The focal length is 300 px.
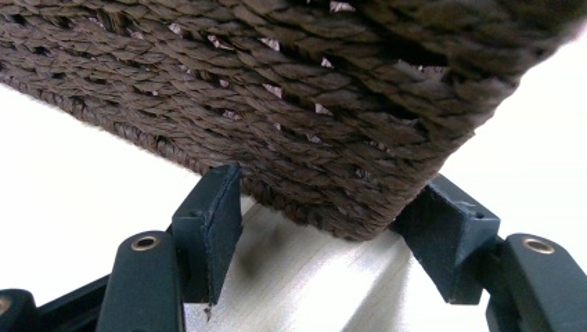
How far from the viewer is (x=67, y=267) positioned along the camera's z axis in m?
0.10

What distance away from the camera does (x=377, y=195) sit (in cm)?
7.4

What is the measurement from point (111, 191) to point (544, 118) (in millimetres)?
191

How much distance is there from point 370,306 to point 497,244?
5.8cm

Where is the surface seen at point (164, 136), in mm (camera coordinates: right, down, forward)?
(-43, -10, 100)

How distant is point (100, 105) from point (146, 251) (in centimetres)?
7.4

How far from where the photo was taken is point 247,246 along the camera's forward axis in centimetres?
10.3

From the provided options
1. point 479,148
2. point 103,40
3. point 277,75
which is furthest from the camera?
point 479,148

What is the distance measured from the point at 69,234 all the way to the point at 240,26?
90mm

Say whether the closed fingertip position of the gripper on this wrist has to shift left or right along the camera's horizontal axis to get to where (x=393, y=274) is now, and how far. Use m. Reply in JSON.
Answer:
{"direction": "right", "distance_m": 0.025}

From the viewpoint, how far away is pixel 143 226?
0.10 metres

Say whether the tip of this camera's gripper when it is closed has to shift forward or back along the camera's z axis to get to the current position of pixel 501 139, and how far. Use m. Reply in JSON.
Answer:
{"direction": "forward", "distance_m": 0.022}

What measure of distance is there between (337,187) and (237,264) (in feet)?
0.15

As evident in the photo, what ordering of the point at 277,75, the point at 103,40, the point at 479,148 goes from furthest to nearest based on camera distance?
the point at 479,148 → the point at 103,40 → the point at 277,75

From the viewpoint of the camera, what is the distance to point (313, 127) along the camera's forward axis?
7.0 cm

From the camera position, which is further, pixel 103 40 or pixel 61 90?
pixel 61 90

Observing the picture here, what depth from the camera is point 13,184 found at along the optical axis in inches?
4.24

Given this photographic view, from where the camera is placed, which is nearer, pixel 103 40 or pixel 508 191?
pixel 103 40

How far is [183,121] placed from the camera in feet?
0.29

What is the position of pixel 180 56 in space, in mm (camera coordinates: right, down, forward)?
(-27, -27, 73)

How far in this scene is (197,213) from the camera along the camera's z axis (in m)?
0.07

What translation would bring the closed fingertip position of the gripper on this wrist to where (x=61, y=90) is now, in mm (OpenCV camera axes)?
(-100, -37, 2)

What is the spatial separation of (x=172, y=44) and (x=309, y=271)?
0.09m

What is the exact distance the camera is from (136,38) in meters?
0.08

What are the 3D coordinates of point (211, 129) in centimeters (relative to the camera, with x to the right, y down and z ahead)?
(-2.4, -1.1, 8.7)

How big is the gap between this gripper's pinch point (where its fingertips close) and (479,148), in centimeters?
7.4

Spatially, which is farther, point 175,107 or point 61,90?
point 61,90
